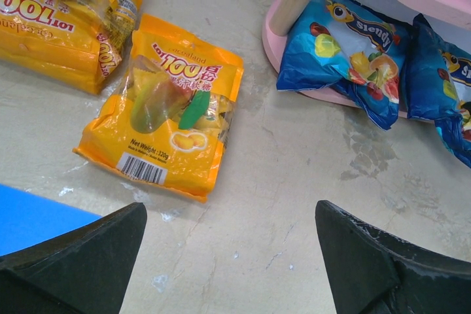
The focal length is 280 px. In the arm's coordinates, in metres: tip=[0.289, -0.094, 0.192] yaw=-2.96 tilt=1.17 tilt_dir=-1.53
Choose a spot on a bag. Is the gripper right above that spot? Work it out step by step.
Bag: at (155, 137)
Where the gripper would land: (185, 230)
Offset right in the picture: about -0.042 m
Offset up in the picture: about 0.078 m
Picture right, in the arm's axes = (cos(yaw), sin(yaw)) = (cos(-2.96), sin(-2.96)) = (-0.984, -0.181)
Picture up, in the arm's axes = (-sin(yaw), cos(yaw)) = (0.181, -0.984)
Move = offset right * picture right + offset up * picture up = -0.042 * (-0.984, -0.181) + 0.078 * (0.181, -0.984) = (0.055, -0.069) m
Goal = tip + move = (0.289, -0.094) + (0.055, -0.069) = (0.344, -0.163) m
Length of the move = sqrt(0.055^2 + (-0.069)^2) = 0.088 m
Lined up (within 0.02 m)? 0.088 >= 0.02, so no
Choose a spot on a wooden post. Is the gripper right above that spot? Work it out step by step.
Wooden post: at (282, 16)
Where the gripper would land: (185, 230)
Offset right in the picture: about 0.095 m
Offset up in the picture: about 0.263 m
Picture right, in the arm's axes = (cos(yaw), sin(yaw)) = (cos(-2.96), sin(-2.96)) = (-0.984, -0.181)
Picture up, in the arm's axes = (-sin(yaw), cos(yaw)) = (0.181, -0.984)
Move = offset right * picture right + offset up * picture up = 0.095 * (-0.984, -0.181) + 0.263 * (0.181, -0.984) = (-0.046, -0.276) m
Goal = tip + move = (0.289, -0.094) + (-0.046, -0.276) = (0.243, -0.370) m
Length of the move = sqrt((-0.046)^2 + (-0.276)^2) = 0.280 m
Lined up (within 0.02 m)? 0.280 >= 0.02, so no
